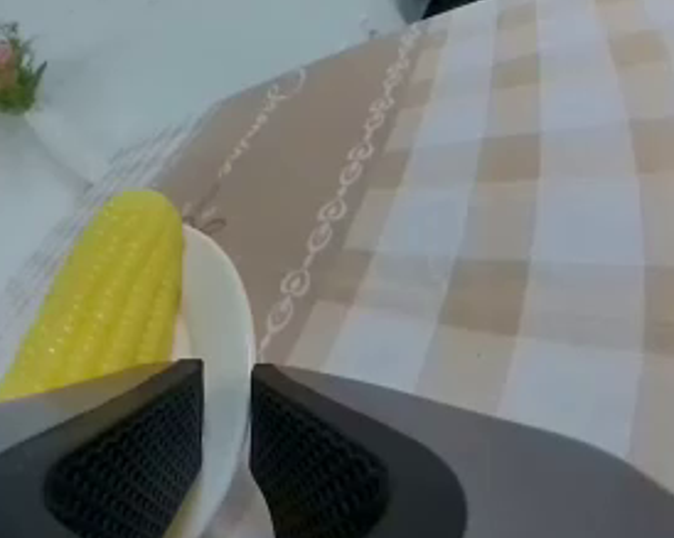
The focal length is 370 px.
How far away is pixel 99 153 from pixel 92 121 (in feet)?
0.275

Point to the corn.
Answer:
(92, 283)

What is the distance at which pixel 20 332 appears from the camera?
0.378 meters

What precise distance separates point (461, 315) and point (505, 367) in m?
0.027

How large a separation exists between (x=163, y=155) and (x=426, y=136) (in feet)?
1.366

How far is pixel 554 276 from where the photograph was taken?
0.140 meters

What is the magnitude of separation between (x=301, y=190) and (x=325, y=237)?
0.056 meters

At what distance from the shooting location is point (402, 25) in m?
1.636

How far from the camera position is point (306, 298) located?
7.70 inches

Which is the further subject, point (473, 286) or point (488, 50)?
point (488, 50)

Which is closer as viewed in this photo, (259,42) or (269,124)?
(269,124)

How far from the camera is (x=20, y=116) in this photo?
49.8 cm

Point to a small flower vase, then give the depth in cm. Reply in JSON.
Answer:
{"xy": [8, 74], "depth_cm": 41.4}

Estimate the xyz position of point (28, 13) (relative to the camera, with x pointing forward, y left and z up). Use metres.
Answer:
(0.470, 0.626, 0.514)

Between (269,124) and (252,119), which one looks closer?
(269,124)

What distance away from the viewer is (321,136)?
0.281 meters

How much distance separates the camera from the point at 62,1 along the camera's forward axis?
51.8 centimetres

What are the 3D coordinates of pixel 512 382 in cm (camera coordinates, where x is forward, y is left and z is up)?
(12.9, -6.0, -3.9)

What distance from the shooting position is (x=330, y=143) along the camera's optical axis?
0.880 ft
